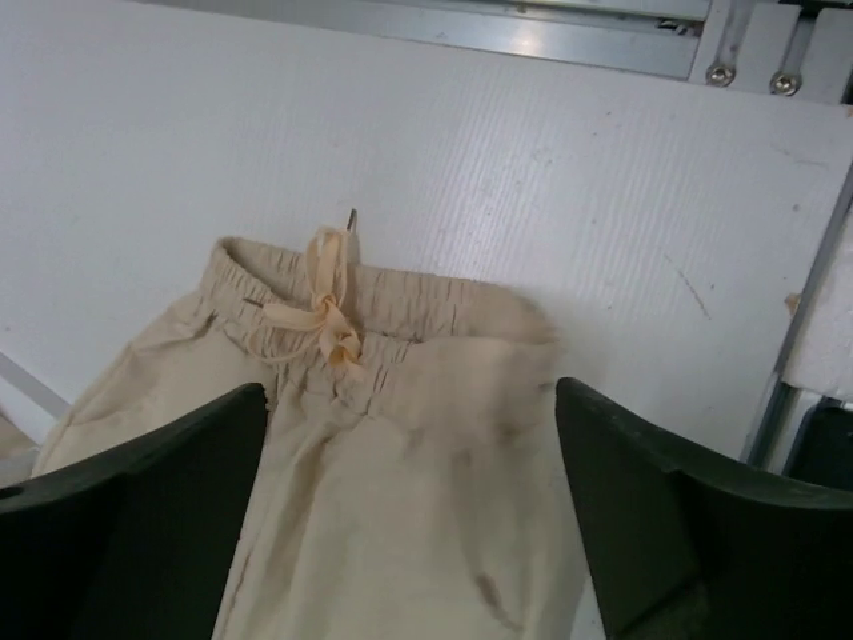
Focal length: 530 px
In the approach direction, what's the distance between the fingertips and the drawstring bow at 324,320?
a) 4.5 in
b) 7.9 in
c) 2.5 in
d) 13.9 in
a
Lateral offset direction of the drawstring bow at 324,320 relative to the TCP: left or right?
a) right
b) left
b
